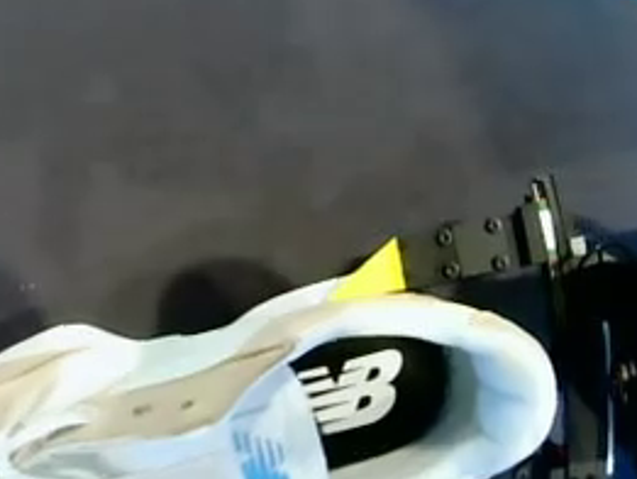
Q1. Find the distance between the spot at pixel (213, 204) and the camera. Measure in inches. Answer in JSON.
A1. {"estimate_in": 9.7}

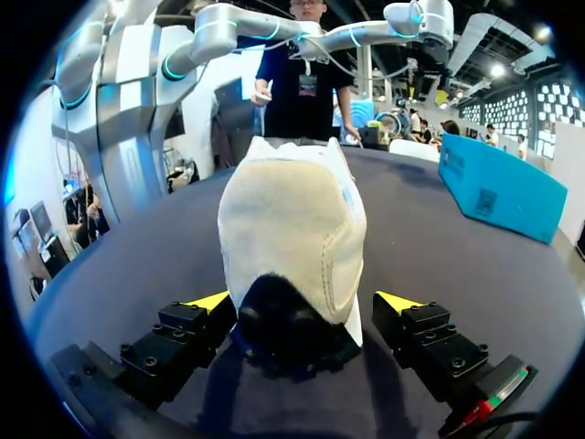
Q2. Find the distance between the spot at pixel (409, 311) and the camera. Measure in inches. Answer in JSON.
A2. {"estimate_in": 2.8}

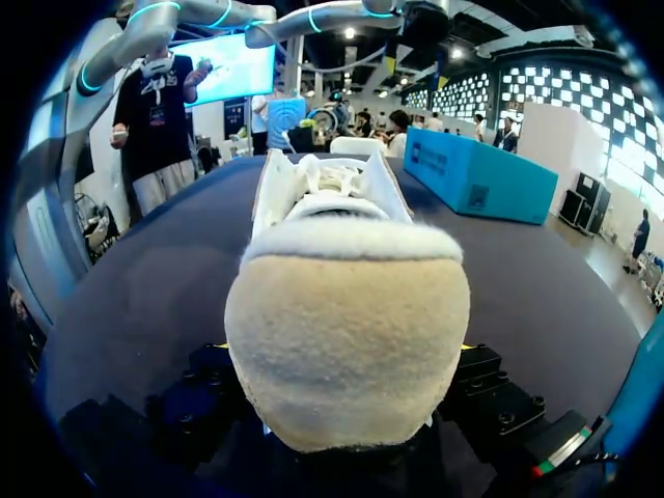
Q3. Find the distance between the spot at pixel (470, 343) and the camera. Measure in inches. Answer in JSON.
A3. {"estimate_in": 5.7}

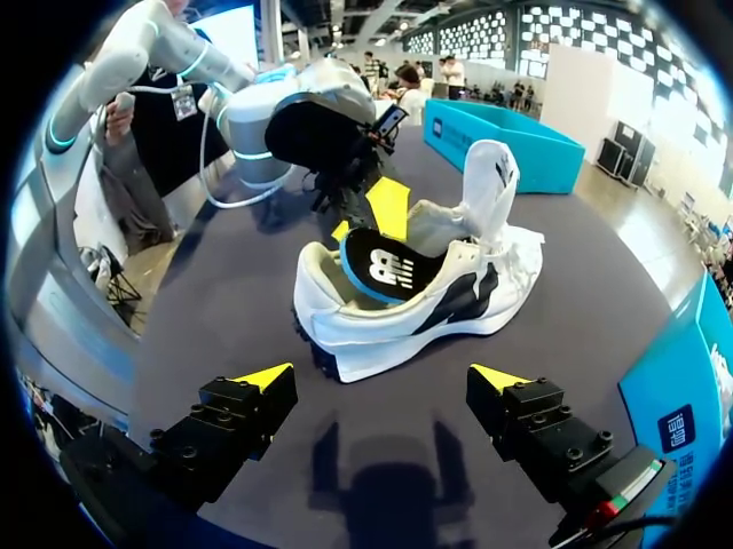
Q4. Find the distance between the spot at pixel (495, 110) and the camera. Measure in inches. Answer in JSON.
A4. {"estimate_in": 22.9}

